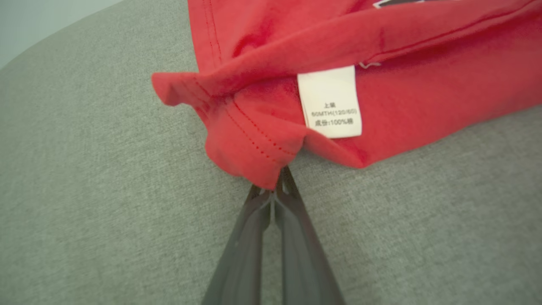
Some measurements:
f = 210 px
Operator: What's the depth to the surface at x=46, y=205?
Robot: It's 117 mm away.
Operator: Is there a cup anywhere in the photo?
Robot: No, there is no cup in the photo.
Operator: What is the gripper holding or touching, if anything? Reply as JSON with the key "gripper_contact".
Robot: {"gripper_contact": "red cloth"}
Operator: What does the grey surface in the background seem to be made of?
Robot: It seems to be covered in woven fabric.
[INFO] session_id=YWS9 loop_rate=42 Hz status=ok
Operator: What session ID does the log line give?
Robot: YWS9
